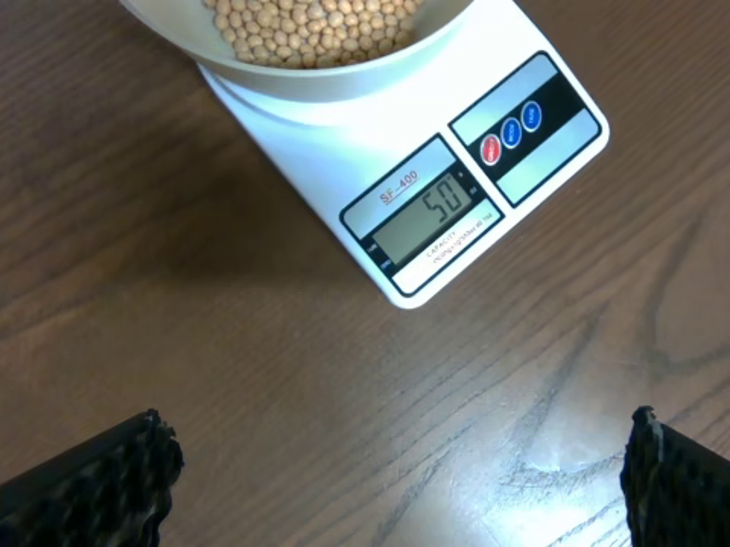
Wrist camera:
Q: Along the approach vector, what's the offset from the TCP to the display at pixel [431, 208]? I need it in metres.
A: That'd be 0.170 metres.
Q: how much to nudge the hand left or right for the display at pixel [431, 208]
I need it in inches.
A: Probably 0.5 inches right.
